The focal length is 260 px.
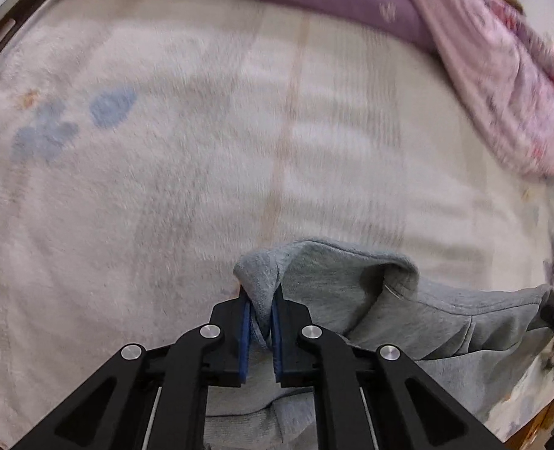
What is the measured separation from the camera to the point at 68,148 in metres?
0.20

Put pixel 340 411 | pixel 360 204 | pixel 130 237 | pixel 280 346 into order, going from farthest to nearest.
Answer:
pixel 360 204
pixel 130 237
pixel 280 346
pixel 340 411

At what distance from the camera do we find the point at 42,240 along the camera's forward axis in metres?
0.18

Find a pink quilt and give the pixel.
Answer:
(508, 88)

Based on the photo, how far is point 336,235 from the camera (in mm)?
240

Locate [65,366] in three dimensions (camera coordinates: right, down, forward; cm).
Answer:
(-21.1, 14.7, 16.1)

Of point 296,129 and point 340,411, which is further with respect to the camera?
point 296,129

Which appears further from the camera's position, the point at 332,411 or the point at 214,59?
the point at 214,59

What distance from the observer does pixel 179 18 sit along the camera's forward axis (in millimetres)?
264

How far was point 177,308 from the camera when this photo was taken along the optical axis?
0.654ft

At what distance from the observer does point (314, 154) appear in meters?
0.25

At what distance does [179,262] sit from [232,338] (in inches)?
5.98

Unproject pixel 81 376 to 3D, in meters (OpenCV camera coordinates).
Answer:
(-0.190, 0.154, 0.164)

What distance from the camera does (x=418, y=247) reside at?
260mm

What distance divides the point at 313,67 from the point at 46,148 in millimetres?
346

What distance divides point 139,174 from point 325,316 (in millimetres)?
203

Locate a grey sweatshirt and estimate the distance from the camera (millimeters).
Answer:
(404, 306), 161 millimeters

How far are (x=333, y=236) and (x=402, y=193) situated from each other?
0.351 ft

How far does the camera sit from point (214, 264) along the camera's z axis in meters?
0.21

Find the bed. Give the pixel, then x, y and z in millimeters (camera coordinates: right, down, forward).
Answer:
(134, 199), at (-131, -24, 211)
